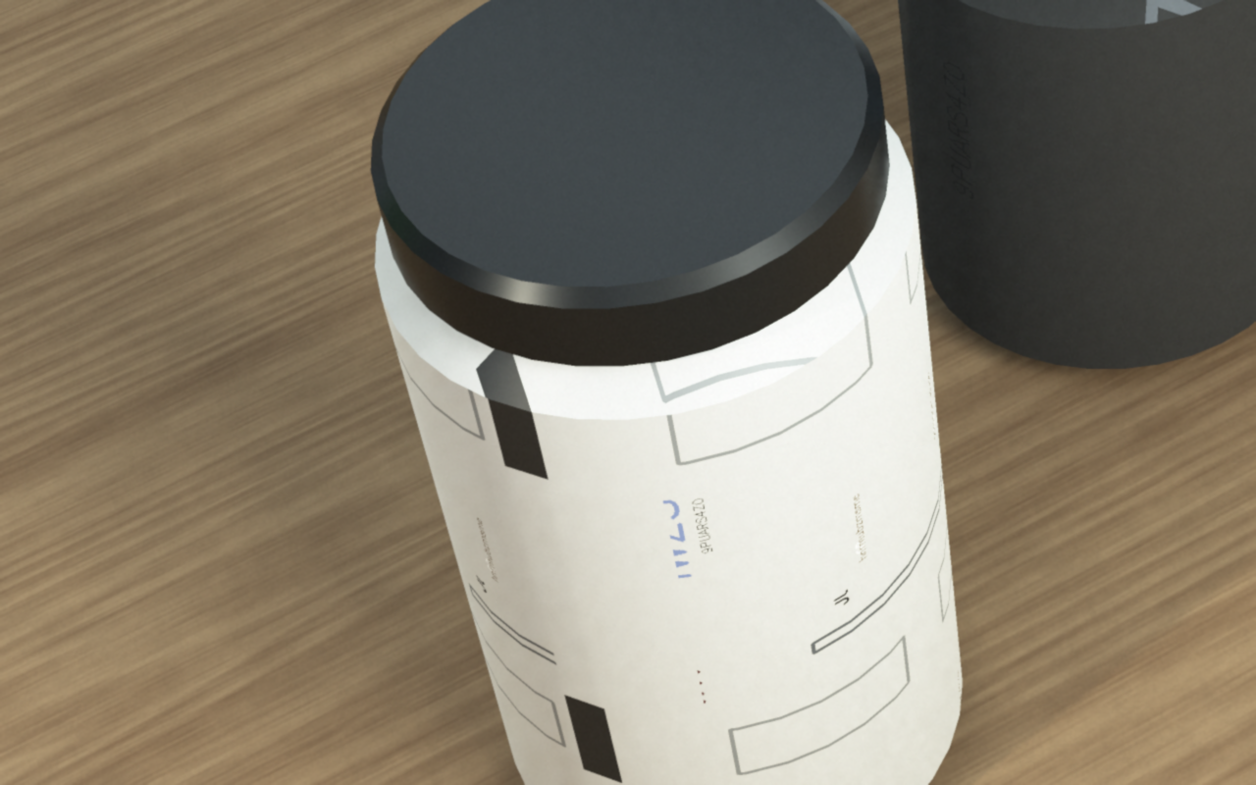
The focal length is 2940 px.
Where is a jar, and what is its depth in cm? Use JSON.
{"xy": [676, 389], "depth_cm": 39.1}
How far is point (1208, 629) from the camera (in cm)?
50.0
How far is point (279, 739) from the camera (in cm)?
51.3
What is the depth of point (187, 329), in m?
0.586
